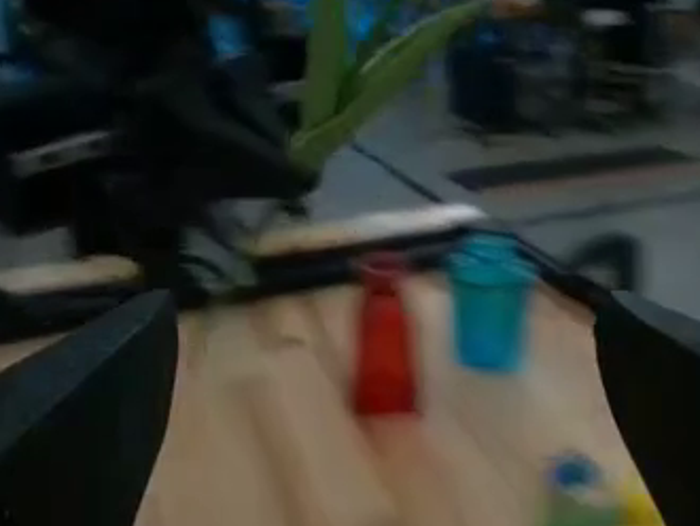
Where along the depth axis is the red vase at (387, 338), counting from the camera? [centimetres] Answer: Approx. 47.2 cm
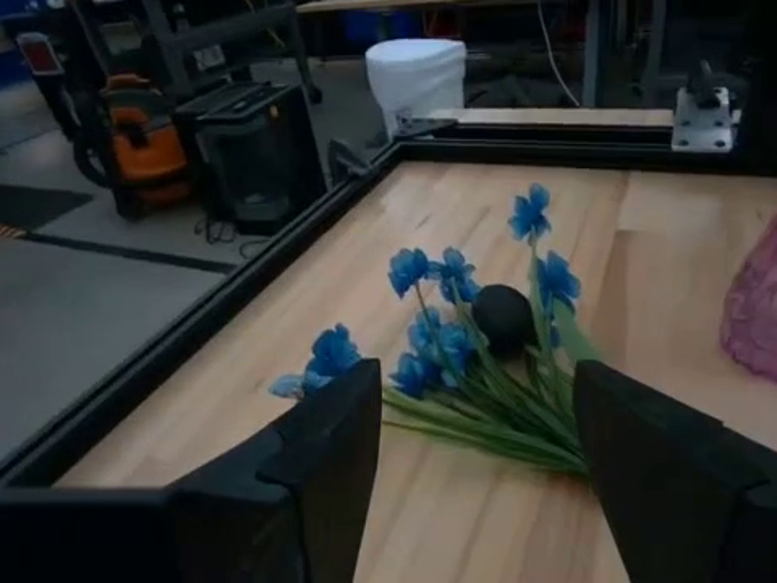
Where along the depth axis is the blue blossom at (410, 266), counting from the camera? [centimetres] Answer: Approx. 30.1 cm
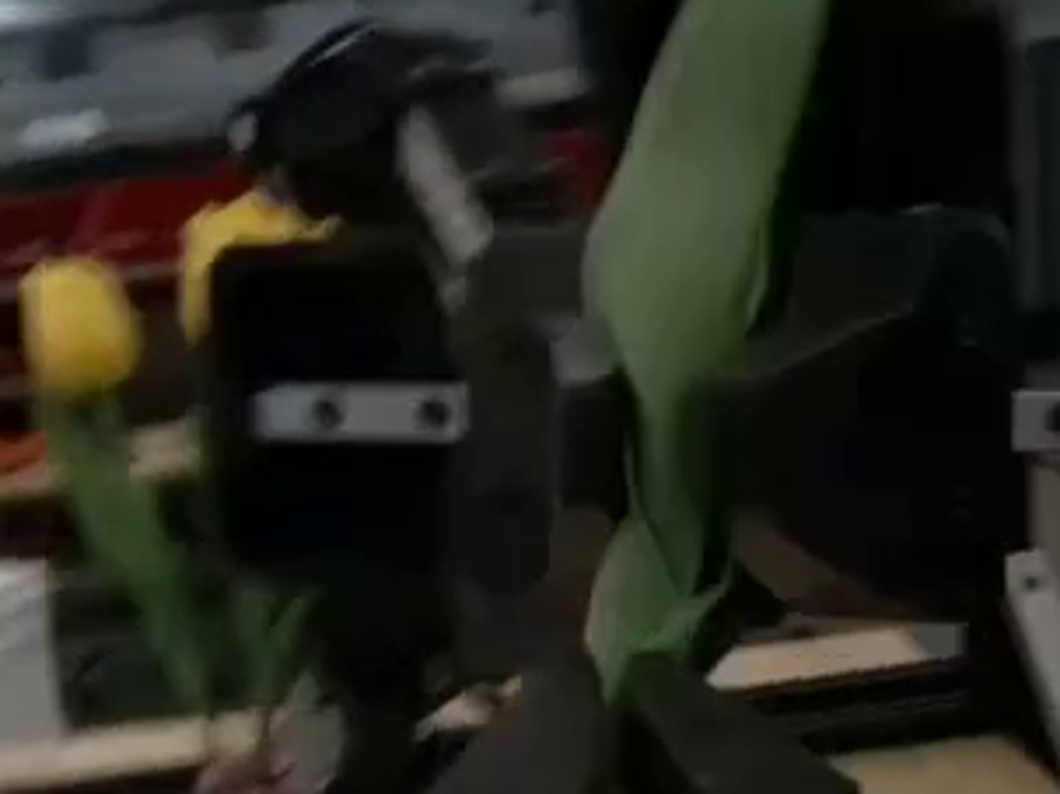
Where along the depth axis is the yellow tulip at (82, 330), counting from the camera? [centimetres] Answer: Approx. 39.6 cm
